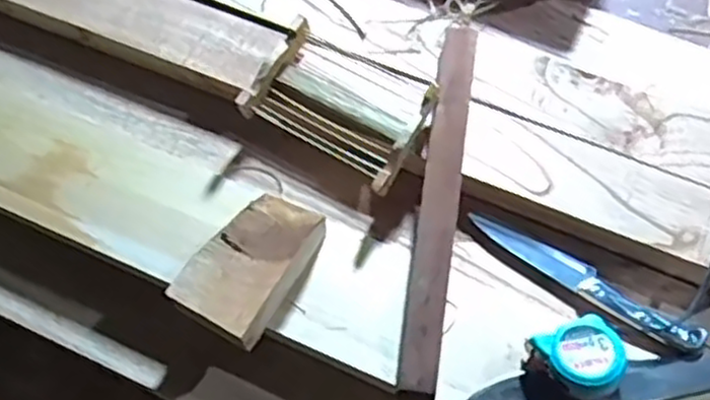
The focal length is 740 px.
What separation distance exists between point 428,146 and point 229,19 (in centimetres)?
23.0

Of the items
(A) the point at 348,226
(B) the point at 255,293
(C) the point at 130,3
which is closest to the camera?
(B) the point at 255,293

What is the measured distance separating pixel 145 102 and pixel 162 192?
3.90 inches

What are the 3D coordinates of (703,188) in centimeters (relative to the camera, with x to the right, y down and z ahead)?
(28.6, -1.0, 61.0)

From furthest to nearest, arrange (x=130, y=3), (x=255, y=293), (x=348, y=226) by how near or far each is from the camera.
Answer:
(x=130, y=3) → (x=348, y=226) → (x=255, y=293)

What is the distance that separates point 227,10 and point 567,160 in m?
0.341

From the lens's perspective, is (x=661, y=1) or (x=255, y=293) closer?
(x=255, y=293)

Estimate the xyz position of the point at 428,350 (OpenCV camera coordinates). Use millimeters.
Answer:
(56, 116, 571)

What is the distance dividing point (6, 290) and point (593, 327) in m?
0.495

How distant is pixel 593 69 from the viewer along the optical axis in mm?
666

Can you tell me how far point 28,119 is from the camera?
2.247ft

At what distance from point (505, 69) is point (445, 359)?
0.262 metres

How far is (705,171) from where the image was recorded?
61.7 cm

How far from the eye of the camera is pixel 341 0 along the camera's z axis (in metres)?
0.696

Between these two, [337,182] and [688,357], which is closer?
[688,357]

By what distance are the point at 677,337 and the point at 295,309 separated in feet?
0.975

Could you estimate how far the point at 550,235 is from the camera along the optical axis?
61.5 cm

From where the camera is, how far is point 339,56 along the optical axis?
2.164ft

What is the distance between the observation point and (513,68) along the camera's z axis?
665 mm

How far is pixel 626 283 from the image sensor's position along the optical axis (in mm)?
613

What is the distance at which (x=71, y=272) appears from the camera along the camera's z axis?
661 millimetres

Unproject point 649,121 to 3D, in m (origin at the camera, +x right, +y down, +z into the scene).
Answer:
(0.254, -0.068, 0.640)

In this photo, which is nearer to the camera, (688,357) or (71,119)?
(688,357)
